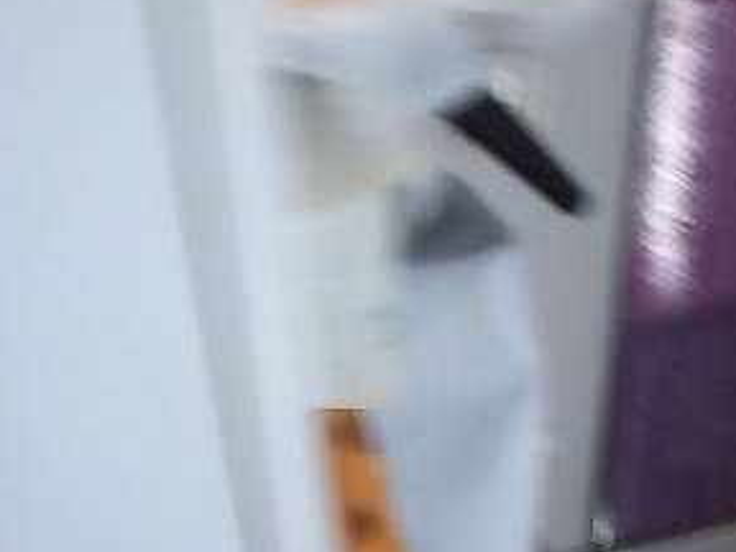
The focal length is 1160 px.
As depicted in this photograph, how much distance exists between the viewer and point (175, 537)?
0.298 metres

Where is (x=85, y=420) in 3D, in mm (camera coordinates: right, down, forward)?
(-67, 34, 268)

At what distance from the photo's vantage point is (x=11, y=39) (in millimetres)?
217

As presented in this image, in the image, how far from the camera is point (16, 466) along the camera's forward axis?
0.270 m

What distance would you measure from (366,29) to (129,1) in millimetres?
84

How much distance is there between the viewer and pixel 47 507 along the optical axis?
27.9 cm

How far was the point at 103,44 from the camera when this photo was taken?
0.223 metres

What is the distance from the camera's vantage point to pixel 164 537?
297mm

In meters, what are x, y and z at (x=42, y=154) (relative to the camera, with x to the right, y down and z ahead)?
(-0.065, -0.024, 0.231)

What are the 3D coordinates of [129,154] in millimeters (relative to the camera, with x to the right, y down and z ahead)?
(-49, -25, 237)

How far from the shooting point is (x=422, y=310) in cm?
65.5

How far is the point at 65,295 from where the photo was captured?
0.249 m

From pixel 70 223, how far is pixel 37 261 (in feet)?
0.037

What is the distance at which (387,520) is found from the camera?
0.472 meters
